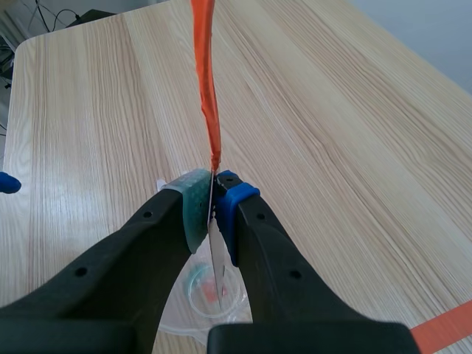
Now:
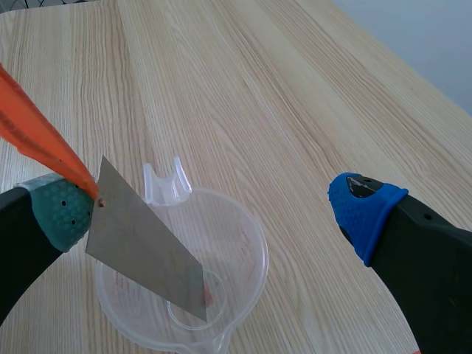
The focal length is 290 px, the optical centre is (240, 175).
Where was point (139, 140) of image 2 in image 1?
[154, 151]
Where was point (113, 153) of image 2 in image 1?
[133, 165]
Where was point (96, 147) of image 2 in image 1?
[117, 161]
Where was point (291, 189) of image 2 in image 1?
[294, 187]
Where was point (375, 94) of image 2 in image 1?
[375, 84]
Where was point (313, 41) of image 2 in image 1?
[313, 35]
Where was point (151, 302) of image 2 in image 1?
[175, 295]
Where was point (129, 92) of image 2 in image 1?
[142, 106]
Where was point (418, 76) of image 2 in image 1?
[420, 60]
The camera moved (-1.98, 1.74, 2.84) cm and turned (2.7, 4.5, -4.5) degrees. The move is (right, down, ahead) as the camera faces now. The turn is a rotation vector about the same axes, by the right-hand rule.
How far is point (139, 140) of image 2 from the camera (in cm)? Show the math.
In image 1: (154, 151)
Lens distortion: small
Without the rotation = (154, 151) rotated by (-2.7, -4.5, 4.5) degrees = (131, 157)
Parallax in y = 157 − 140 = 17 px
Pixels from centre = 157 − 175 = -18 px
Depth = (focal length × move down − pixels from centre × move ahead) / parallax = (290 × 1.74 − (-18) × 2.84) / 17 = (504.6 − (-51.12)) / 17 = 555.72 / 17 = 32.7 cm
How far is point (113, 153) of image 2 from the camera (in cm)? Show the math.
In image 1: (133, 165)
Lens distortion: small
Without the rotation = (133, 165) rotated by (-2.7, -4.5, 4.5) degrees = (107, 169)
Parallax in y = 169 − 153 = 16 px
Pixels from centre = 169 − 175 = -6 px
Depth = (focal length × move down − pixels from centre × move ahead) / parallax = (290 × 1.74 − (-6) × 2.84) / 16 = (504.6 − (-17.04)) / 16 = 521.64 / 16 = 32.6 cm
